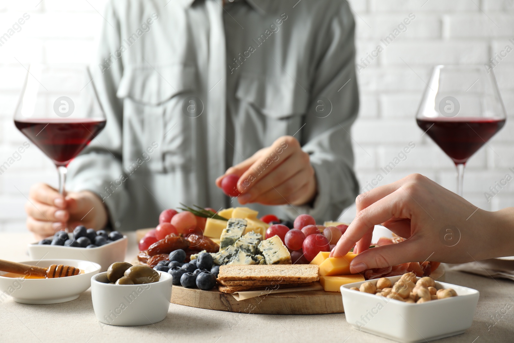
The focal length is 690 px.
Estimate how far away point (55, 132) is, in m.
0.764
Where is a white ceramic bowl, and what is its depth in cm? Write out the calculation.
Pixel: (83, 253)
Edge pixels: (29, 252), (125, 253)
Span in pixels = √((125 - 29)² + (253 - 252)²) = 96 px
Actual span ≈ 10.0 cm
Distance from the camera = focal length × actual span / span in pixels = 690 × 10.0 / 96 = 71.9 cm
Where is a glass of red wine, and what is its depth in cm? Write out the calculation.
Pixel: (58, 118)
Edge pixels: (32, 64), (65, 194)
Span in pixels = √((65 - 32)² + (194 - 64)²) = 134 px
Actual span ≈ 14.8 cm
Distance from the camera = focal length × actual span / span in pixels = 690 × 14.8 / 134 = 76.2 cm
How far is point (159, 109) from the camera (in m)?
1.113
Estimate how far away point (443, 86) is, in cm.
74.2
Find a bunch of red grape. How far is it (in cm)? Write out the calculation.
Pixel: (307, 238)
Edge pixels: (266, 238), (340, 237)
Span in pixels = √((340 - 266)² + (238 - 237)²) = 74 px
Actual span ≈ 7.4 cm
Distance from the camera = focal length × actual span / span in pixels = 690 × 7.4 / 74 = 69.0 cm
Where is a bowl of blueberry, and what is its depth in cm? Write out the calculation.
Pixel: (83, 247)
Edge pixels: (28, 248), (126, 246)
Span in pixels = √((126 - 28)² + (248 - 246)²) = 98 px
Actual span ≈ 10.3 cm
Distance from the camera = focal length × actual span / span in pixels = 690 × 10.3 / 98 = 72.5 cm
